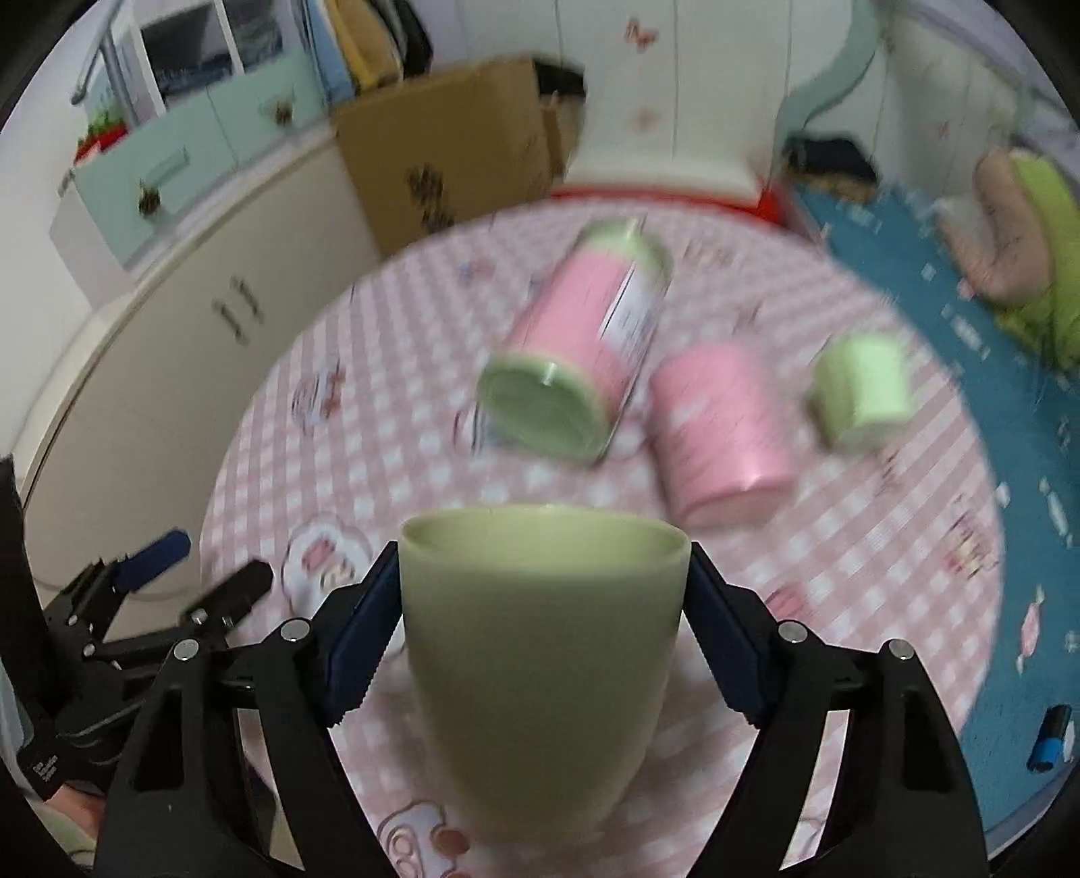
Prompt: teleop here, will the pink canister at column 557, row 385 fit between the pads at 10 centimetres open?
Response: yes

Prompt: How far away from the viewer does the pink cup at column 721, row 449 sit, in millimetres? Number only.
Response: 151

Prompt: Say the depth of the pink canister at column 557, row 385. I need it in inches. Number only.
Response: 6.7

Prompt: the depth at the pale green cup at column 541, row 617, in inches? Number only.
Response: 2.9

